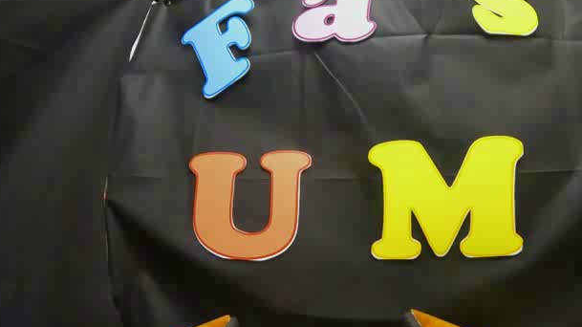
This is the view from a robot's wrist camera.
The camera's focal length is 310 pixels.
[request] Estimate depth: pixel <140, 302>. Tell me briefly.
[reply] Measured from the camera, pixel <140, 302> is 27 in away.
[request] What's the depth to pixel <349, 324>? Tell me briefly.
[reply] In this image, the depth of pixel <349, 324> is roughly 22 in.
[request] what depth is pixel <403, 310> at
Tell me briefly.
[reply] Pixel <403, 310> has a depth from the camera of 22 in.
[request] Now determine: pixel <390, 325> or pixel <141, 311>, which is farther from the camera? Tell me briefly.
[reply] Between pixel <390, 325> and pixel <141, 311>, the object deeper in the scene is pixel <141, 311>.
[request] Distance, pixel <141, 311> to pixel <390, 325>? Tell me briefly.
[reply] A straight line from pixel <141, 311> to pixel <390, 325> would be 25 in long.
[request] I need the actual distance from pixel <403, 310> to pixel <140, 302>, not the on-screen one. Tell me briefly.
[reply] Going straight from pixel <403, 310> to pixel <140, 302> covers 26 in.
